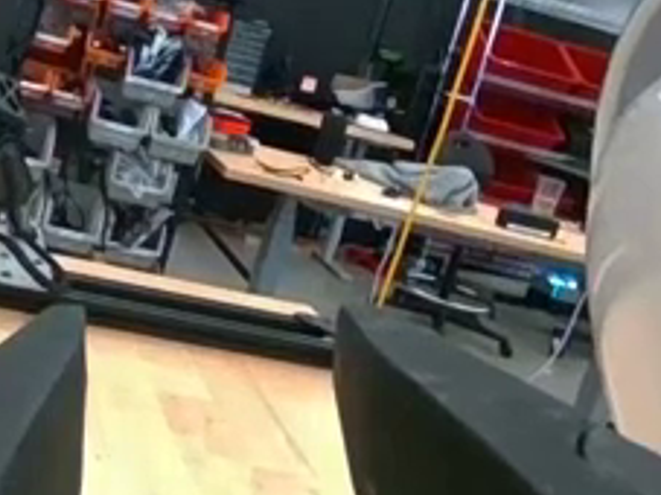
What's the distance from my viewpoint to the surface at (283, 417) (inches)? 27.6 inches.
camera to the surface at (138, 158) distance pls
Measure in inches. 89.1 inches.
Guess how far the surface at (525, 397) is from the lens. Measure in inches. 3.4 inches.
